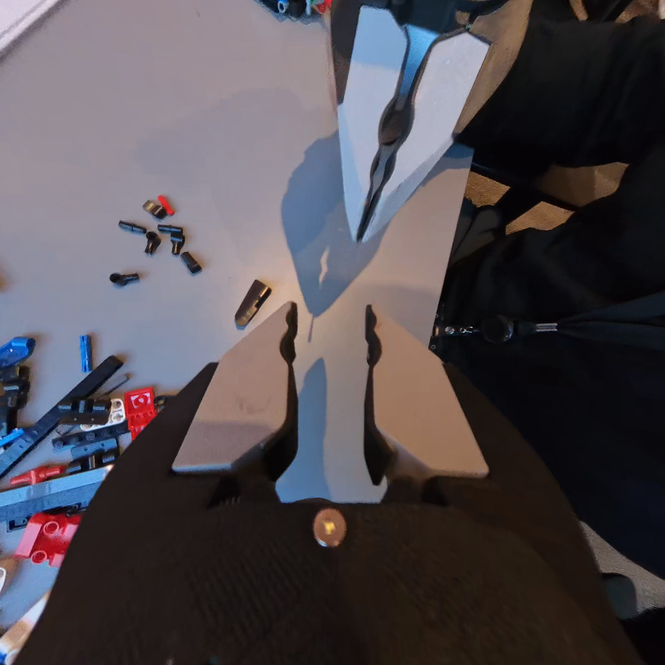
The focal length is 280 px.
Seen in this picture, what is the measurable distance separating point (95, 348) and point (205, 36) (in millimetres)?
275

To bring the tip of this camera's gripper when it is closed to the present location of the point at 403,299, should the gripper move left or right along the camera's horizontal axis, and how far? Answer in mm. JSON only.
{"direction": "right", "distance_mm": 66}

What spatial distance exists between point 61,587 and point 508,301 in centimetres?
34.2

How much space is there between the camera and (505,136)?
0.291 meters

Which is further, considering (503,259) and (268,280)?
(503,259)

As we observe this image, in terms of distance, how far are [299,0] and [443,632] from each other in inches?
16.33

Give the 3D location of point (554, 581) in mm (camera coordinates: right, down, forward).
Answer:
(37, 41, 46)

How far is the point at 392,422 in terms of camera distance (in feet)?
0.241

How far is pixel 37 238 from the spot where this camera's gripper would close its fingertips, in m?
0.204

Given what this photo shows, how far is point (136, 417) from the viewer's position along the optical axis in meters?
0.183

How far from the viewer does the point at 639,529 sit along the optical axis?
0.201m

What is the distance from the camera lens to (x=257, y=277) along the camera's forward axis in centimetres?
22.4

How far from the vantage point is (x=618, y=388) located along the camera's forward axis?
0.678 ft

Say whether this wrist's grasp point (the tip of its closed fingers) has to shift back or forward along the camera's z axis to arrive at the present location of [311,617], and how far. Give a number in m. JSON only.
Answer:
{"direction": "back", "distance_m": 0.112}

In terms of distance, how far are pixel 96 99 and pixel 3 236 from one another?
120 mm

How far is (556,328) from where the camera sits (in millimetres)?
241

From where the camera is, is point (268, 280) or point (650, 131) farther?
point (650, 131)

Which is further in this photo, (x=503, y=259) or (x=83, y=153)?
(x=503, y=259)

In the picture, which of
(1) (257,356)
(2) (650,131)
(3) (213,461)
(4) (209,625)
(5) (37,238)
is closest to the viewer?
(4) (209,625)

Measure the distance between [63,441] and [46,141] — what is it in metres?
0.205

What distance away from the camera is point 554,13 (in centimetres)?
79.0

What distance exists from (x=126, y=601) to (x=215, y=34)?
367 mm

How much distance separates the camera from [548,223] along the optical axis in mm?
1203

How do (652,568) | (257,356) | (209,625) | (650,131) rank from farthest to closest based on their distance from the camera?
(650,131) > (652,568) > (257,356) > (209,625)

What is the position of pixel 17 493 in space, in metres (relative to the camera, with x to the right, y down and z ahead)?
(-0.179, 0.091, 0.158)

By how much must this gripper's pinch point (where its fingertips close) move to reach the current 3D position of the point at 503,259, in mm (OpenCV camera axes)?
(192, -67, 162)

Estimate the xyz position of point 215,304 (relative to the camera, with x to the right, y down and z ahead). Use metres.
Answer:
(-0.089, -0.021, 0.212)
